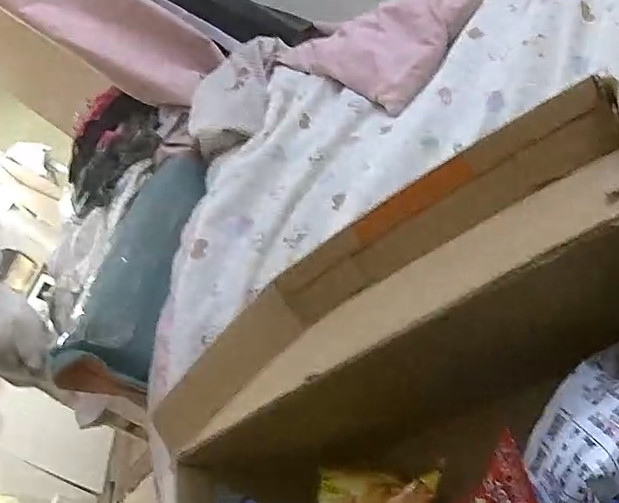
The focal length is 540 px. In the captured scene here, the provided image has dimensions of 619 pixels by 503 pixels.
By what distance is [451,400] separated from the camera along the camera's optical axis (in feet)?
0.829

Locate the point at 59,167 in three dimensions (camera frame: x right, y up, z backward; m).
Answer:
(-1.529, 0.562, -3.013)

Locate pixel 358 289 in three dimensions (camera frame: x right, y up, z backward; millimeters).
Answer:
(36, -28, -403)

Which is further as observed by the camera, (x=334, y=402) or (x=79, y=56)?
(x=79, y=56)

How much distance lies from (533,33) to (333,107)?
33.9 centimetres

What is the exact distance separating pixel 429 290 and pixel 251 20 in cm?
101.7

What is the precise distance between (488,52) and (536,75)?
5.35 inches

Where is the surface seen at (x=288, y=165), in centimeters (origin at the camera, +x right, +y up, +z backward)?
(-3.0, 11.1, -69.2)

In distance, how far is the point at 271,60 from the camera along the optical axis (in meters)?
0.949

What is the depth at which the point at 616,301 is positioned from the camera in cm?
18.6

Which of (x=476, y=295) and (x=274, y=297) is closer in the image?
(x=476, y=295)

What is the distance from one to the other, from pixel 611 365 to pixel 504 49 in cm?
44.7

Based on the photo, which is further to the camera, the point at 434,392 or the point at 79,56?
the point at 79,56

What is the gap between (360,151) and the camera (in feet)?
2.199

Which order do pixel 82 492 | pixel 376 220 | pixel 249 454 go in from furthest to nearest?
pixel 82 492 > pixel 376 220 > pixel 249 454

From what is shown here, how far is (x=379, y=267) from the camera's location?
1.284 feet

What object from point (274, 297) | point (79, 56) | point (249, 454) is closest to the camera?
point (249, 454)

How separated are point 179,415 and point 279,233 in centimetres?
31.9

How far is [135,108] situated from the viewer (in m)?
1.012

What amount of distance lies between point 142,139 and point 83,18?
34.3 centimetres

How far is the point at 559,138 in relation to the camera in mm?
307

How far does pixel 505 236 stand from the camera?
0.753 feet

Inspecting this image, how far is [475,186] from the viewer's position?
34.4 centimetres
